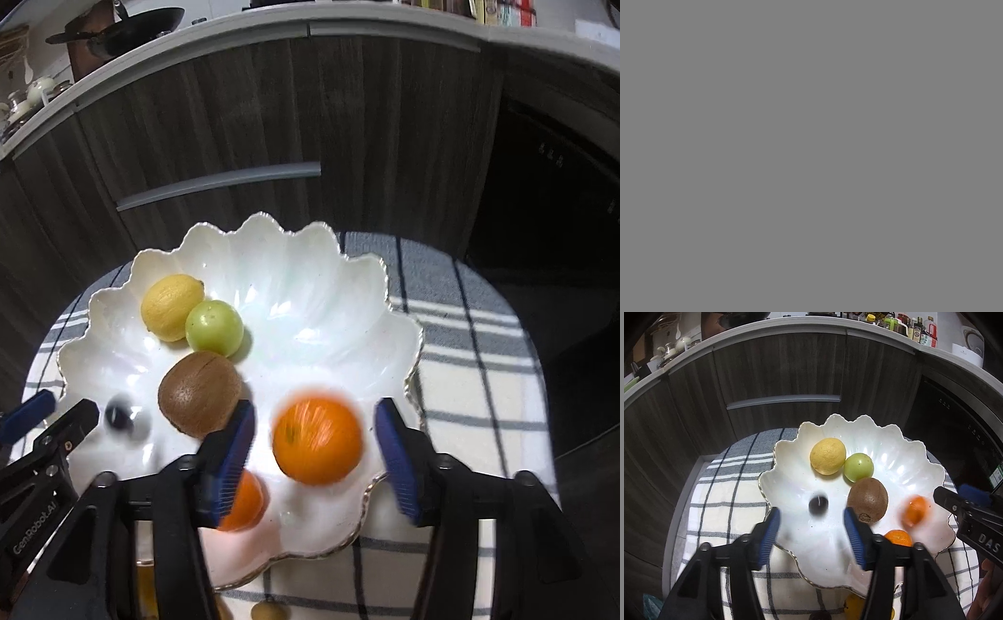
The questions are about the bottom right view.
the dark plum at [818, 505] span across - 2.8 centimeters
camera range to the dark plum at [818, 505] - 20.5 centimeters
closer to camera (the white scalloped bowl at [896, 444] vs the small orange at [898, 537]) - the small orange
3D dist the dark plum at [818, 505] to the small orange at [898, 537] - 11.8 centimeters
